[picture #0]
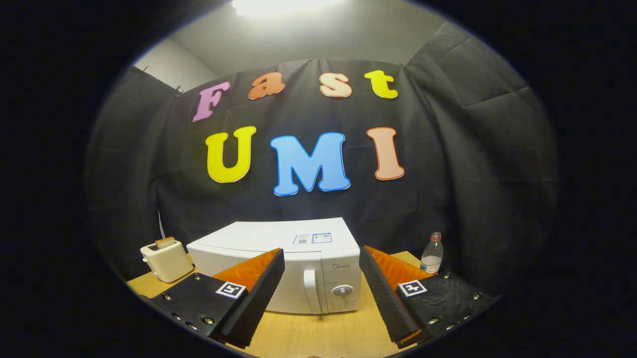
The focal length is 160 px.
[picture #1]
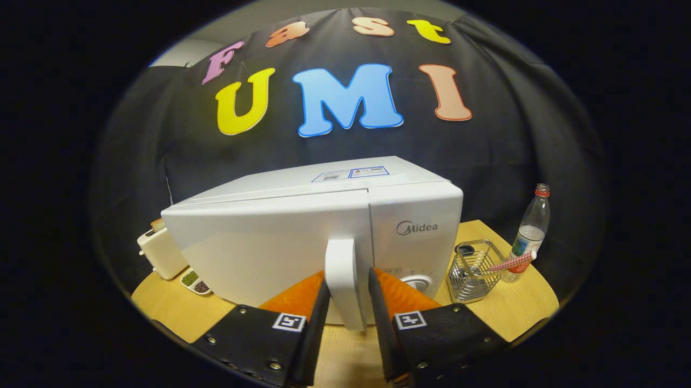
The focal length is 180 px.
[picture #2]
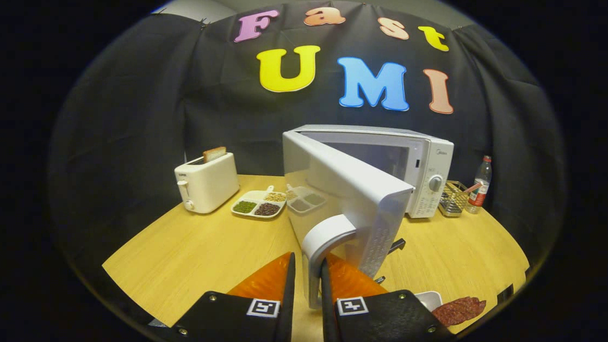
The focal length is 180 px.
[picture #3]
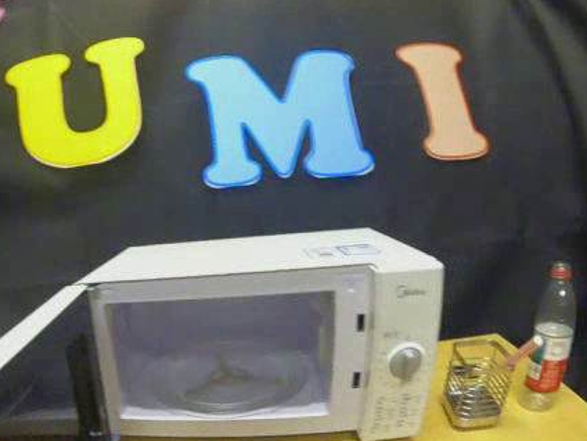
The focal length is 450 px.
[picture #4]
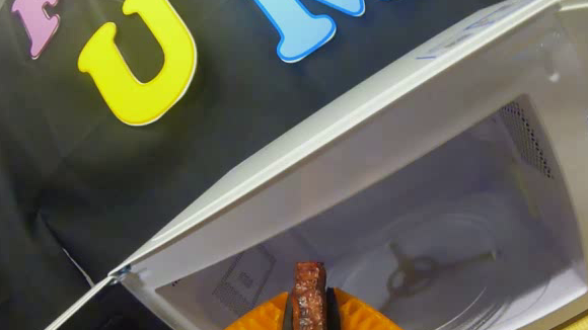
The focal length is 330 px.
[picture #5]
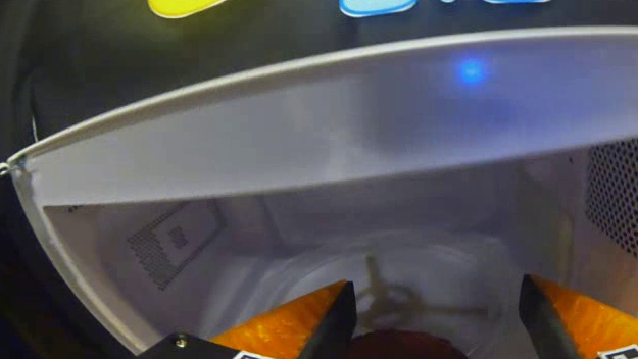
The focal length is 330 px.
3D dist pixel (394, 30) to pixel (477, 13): 12.4cm
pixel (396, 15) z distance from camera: 40.8cm
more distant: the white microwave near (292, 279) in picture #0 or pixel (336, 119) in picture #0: Pixel (336, 119) in picture #0
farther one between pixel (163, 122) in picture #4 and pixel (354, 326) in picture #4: Pixel (163, 122) in picture #4
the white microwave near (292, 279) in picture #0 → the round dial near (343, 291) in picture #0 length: 10.1cm
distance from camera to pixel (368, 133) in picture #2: 34.9cm
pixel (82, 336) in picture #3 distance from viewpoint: 39.0cm
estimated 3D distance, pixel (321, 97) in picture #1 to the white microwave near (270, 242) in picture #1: 55.1cm
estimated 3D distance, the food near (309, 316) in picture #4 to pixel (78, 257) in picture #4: 88.7cm
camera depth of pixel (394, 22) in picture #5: 41.2cm
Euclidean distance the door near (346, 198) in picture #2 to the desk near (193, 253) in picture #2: 38.0cm
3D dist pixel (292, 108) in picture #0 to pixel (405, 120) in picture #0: 59.3cm
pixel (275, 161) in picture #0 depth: 70.5cm
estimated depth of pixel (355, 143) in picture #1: 52.1cm
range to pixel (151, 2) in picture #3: 86.2cm
